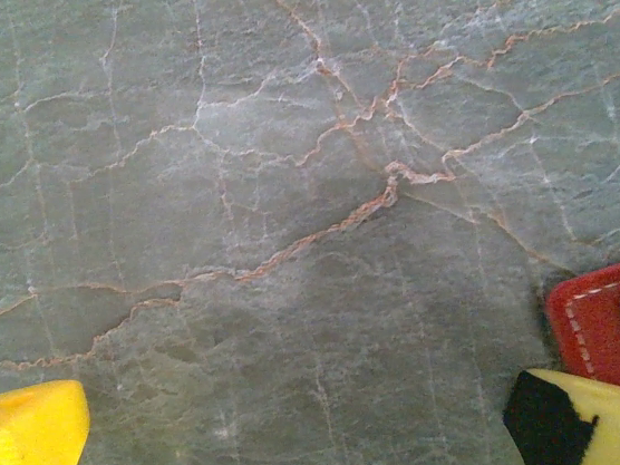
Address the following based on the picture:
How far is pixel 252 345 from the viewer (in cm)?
9.9

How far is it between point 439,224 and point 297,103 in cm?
4.1

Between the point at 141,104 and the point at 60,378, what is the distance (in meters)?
0.068

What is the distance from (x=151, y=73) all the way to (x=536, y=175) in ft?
0.289

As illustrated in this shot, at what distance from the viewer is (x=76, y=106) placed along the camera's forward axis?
0.330ft

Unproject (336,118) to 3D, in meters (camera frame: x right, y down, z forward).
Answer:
(0.006, -0.025, 0.096)

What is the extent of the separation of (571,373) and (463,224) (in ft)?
0.122

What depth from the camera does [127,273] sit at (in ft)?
0.329

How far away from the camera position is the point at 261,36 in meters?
0.097

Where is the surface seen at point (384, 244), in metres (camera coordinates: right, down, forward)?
(0.016, 0.003, 0.096)

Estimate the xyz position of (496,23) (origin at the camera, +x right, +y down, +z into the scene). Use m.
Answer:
(0.040, -0.044, 0.093)

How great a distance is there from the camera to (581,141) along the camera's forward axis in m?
0.093

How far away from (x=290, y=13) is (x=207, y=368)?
82 millimetres

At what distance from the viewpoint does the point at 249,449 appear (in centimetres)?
9.9

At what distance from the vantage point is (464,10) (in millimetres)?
94

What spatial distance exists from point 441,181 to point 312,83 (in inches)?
1.39

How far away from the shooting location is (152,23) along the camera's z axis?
99 mm

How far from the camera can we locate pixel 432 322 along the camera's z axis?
96mm
